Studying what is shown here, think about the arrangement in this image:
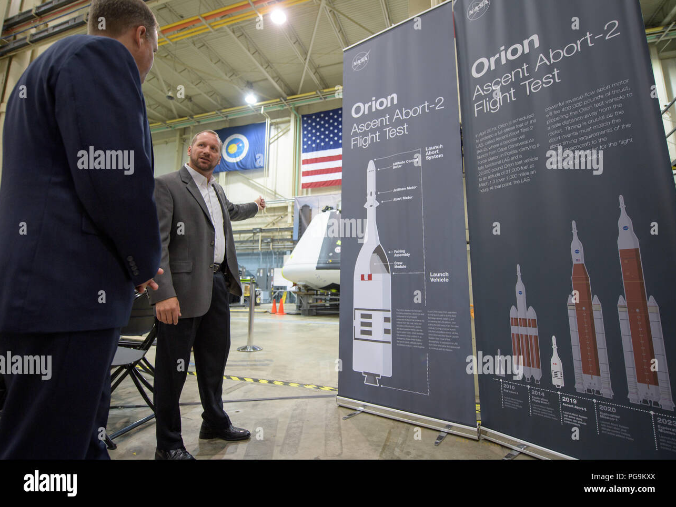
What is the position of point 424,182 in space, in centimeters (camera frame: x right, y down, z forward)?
(63, -52, 237)

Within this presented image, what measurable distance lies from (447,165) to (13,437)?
2.40 metres

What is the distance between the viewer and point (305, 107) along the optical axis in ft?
49.5

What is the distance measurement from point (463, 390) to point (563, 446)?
56 cm

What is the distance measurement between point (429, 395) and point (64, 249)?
6.98 feet

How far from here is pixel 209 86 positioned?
46.0 ft

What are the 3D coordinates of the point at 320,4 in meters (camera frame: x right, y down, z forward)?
(-0.52, -7.44, 9.69)

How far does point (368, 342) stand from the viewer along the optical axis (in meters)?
2.49

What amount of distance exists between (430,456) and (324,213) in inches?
300

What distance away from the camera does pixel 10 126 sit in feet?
3.08

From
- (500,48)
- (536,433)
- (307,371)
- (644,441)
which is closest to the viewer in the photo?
(644,441)

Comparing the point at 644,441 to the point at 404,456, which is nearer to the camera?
the point at 644,441

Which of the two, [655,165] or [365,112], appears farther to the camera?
[365,112]

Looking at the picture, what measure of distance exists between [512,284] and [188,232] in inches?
75.0

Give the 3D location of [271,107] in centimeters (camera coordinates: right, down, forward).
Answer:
(-304, -667, 1476)

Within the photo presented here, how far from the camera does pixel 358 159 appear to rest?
9.08 ft

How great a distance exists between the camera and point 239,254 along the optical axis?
16834 mm

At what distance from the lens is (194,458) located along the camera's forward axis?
5.54ft

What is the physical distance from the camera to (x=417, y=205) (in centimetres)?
239

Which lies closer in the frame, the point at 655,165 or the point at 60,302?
the point at 60,302

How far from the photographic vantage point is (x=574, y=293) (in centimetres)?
166

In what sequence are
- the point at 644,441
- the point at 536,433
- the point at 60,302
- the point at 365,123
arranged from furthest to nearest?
the point at 365,123 → the point at 536,433 → the point at 644,441 → the point at 60,302

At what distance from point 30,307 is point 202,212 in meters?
1.19
